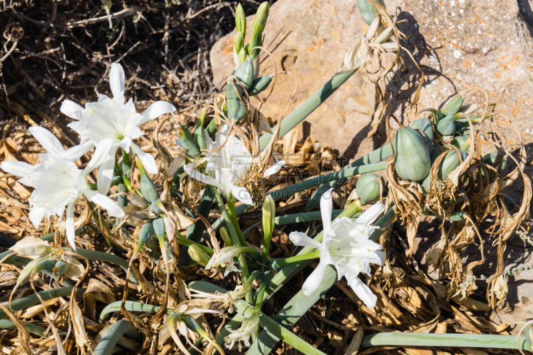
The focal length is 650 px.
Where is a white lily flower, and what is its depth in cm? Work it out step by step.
Location: (113, 125)
Edges: (108, 190), (112, 64)
Span in pixels = √((112 − 108)² + (190 − 64)²) = 126 px
True span ≈ 8.7 cm
Distance = focal length × true span / span in pixels = 650 × 8.7 / 126 = 44.9 cm
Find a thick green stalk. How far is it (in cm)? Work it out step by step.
Location: (307, 107)
Edges: (260, 146), (356, 69)
Span in pixels = √((356 − 260)² + (146 − 69)²) = 123 px
True span ≈ 10.7 cm
Distance = focal length × true span / span in pixels = 650 × 10.7 / 123 = 56.5 cm
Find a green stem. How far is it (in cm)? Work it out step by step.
Location: (235, 241)
Edges: (215, 188), (251, 302)
Span in pixels = √((251 − 215)² + (302 − 188)²) = 120 px
True span ≈ 9.0 cm
Distance = focal length × true span / span in pixels = 650 × 9.0 / 120 = 48.8 cm
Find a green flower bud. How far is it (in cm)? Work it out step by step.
Location: (268, 225)
Edges: (265, 263), (270, 195)
Span in pixels = √((270 − 265)² + (263 − 195)²) = 68 px
True span ≈ 4.9 cm
Distance = focal length × true span / span in pixels = 650 × 4.9 / 68 = 46.8 cm
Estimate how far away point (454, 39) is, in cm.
65.3
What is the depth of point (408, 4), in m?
0.661
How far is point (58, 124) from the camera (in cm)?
74.4
